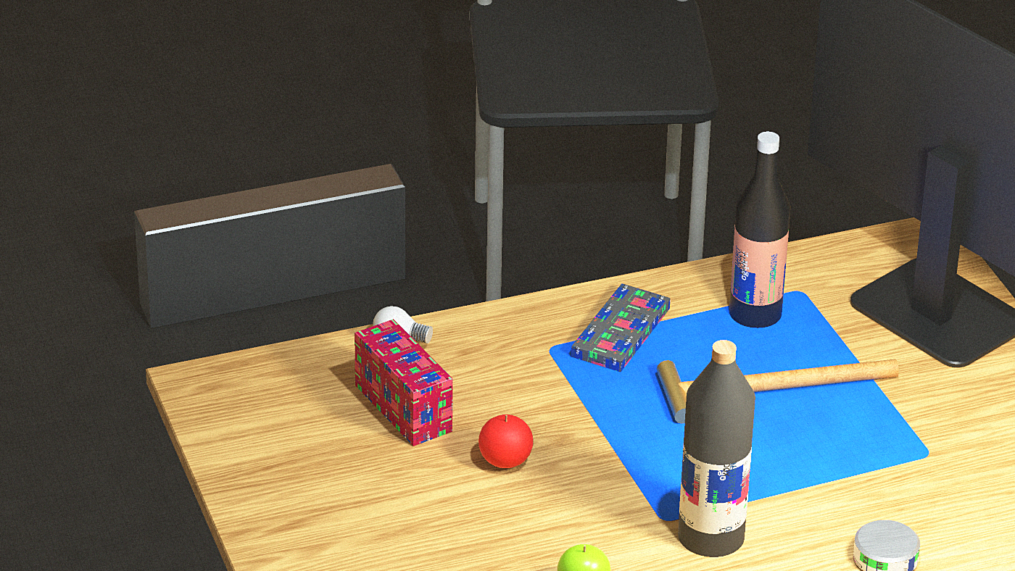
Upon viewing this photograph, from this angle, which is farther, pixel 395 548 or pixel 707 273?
pixel 707 273

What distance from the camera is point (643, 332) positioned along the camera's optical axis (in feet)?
15.287

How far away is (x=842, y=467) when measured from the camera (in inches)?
175.36

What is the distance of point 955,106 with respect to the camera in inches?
178.58

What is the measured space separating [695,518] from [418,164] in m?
2.499

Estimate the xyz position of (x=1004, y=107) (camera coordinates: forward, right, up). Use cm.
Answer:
(446.4, 67.3, 24.1)

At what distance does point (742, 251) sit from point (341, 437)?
0.631m

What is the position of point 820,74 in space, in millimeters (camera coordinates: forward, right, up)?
(4727, 449, 302)

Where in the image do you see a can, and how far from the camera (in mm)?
(886, 546), 4271 mm

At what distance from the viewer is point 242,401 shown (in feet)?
14.934

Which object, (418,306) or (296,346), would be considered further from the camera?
(418,306)

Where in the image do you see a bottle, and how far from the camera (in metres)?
(760, 242), 4.617 metres

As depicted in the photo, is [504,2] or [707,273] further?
[504,2]

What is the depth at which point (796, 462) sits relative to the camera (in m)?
4.461

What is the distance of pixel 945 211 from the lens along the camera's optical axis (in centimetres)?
459.6

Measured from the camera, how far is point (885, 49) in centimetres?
460.0

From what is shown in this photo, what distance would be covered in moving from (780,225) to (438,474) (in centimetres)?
60.9

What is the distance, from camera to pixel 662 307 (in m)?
4.708

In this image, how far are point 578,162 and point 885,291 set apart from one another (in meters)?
1.982
